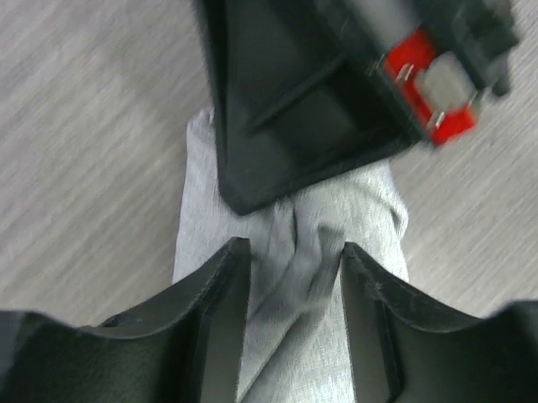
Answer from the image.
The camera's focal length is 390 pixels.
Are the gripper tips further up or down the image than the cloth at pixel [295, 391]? up
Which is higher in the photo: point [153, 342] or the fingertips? the fingertips
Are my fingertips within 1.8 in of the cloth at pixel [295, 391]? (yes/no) no
